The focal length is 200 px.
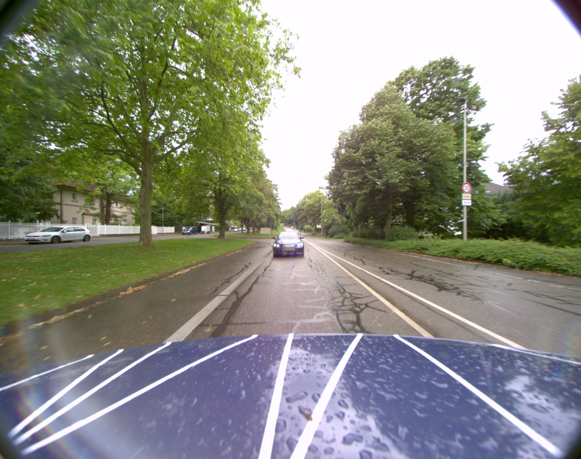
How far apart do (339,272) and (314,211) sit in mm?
41633

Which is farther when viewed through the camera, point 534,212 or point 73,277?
point 534,212

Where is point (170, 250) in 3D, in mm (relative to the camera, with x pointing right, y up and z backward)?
(-7799, -1171, -13146)

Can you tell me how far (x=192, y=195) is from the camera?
2232cm

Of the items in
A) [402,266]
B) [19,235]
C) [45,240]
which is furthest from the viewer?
[19,235]

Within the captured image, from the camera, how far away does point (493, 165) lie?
13573 millimetres

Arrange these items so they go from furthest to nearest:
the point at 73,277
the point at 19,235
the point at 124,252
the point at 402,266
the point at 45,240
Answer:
1. the point at 19,235
2. the point at 45,240
3. the point at 124,252
4. the point at 402,266
5. the point at 73,277

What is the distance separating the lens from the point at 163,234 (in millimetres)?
35915

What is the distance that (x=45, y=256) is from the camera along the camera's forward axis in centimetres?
914

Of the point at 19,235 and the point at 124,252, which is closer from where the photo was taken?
the point at 124,252

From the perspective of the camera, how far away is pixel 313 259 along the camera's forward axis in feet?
37.4

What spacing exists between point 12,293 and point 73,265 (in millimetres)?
3291

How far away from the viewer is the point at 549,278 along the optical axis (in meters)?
7.43

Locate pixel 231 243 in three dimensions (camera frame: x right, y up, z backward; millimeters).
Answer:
(-6260, -1193, -21245)

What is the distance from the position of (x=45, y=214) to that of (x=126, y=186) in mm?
9480

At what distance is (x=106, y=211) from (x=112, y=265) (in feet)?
92.3

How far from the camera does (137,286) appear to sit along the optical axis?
613 centimetres

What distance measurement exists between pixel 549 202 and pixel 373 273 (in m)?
15.8

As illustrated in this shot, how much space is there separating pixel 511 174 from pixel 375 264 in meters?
11.9

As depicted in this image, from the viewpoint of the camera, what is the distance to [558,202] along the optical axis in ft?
39.1

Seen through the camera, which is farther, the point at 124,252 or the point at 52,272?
the point at 124,252

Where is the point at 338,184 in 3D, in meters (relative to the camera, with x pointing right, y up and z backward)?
(4.32, 4.36, -18.77)

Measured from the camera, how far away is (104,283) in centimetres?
622
